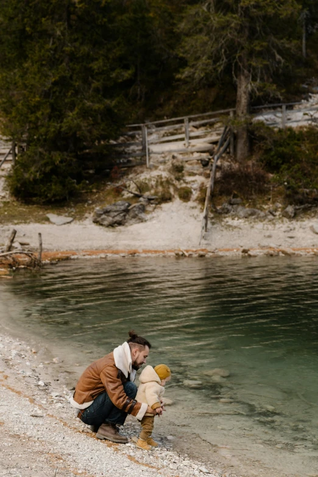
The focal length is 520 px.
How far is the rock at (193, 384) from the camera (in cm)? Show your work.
Opposite edges: (182, 383), (202, 384)
Actual span ≈ 33.0 cm
Apparent span = sqrt((202 - 182)^2 + (384 - 383)^2) = 20 px
Distance = focal length * actual span / apparent span = 520 * 33.0 / 20 = 858.0 cm
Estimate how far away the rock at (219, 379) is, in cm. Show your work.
Opposite edges: (211, 378), (225, 379)
Actual span ≈ 24.1 cm
Apparent span = sqrt((225 - 211)^2 + (379 - 378)^2) = 14 px
Distance = focal length * actual span / apparent span = 520 * 24.1 / 14 = 895.1 cm
